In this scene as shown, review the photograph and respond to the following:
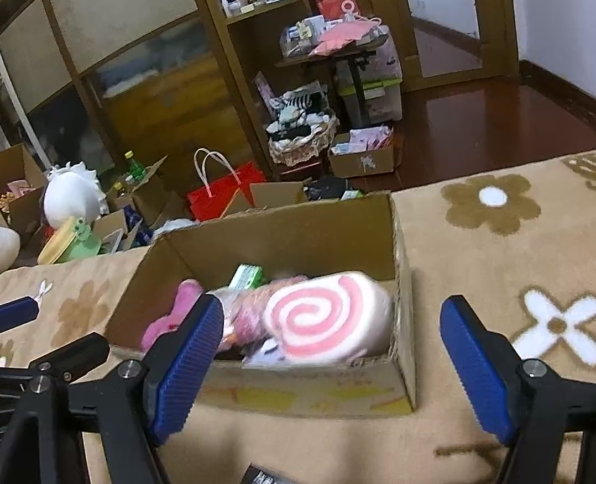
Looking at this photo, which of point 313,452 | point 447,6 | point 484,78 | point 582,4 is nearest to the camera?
point 313,452

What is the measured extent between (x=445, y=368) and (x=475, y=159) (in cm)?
115.9

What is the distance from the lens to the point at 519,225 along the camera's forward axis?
12.18 inches

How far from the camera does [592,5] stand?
74.1 centimetres

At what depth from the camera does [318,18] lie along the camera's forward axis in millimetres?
1042

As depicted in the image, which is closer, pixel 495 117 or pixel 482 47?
pixel 495 117

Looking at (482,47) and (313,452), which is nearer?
(313,452)

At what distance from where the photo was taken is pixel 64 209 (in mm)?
892

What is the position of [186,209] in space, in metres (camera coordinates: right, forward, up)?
(-0.473, 1.389, 0.131)

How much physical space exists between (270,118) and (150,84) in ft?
1.858

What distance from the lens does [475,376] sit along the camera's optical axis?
82 mm

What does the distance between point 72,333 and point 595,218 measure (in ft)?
2.353

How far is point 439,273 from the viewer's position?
315 mm

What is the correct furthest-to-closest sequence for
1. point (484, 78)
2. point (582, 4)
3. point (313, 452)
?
point (484, 78)
point (582, 4)
point (313, 452)

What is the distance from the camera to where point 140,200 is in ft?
3.618

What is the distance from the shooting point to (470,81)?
1.687 meters

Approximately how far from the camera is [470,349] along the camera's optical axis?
8.7cm

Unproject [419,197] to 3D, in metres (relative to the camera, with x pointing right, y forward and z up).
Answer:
(0.151, 0.401, 0.054)

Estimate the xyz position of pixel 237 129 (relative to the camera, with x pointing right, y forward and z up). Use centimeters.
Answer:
(-26.4, 137.9, 47.1)

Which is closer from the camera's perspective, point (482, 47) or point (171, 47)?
point (171, 47)

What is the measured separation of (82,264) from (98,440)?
384 millimetres

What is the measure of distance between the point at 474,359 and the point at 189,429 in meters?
0.293

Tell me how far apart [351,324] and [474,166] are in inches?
47.24
